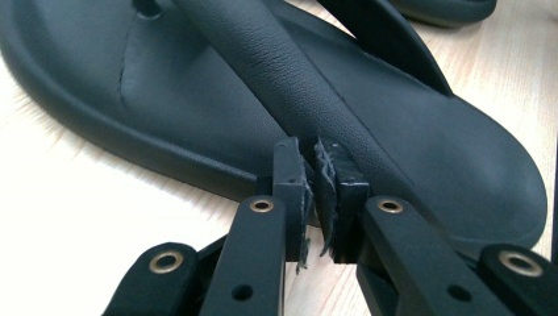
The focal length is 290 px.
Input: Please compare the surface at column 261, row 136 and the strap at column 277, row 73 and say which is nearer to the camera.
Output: The strap at column 277, row 73.
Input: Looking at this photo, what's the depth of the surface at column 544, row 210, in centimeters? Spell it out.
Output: Sixteen centimetres.
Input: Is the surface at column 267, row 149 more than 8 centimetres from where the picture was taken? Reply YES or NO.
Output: YES.
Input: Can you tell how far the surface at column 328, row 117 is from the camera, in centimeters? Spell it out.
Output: Nine centimetres.
